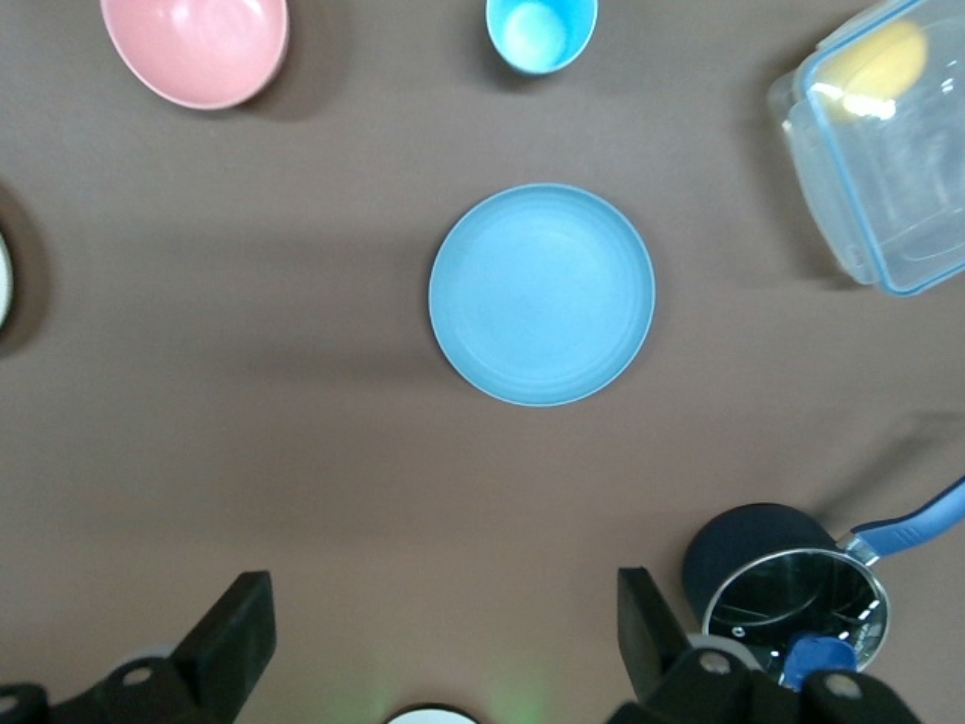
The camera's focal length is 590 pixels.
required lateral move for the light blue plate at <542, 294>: Right.
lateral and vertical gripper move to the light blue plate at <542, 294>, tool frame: Right by 6.6 centimetres, up by 8.0 centimetres.
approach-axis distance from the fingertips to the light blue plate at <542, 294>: 38.4 centimetres.
